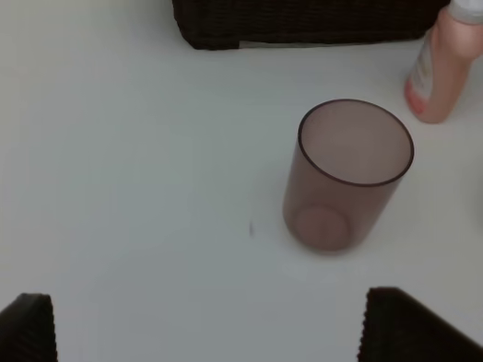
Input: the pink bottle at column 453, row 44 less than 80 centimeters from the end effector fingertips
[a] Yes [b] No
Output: a
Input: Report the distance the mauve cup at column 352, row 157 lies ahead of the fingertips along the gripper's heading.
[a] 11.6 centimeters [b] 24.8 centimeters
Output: b
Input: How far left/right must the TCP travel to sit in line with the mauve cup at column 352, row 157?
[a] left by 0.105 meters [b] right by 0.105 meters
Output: b
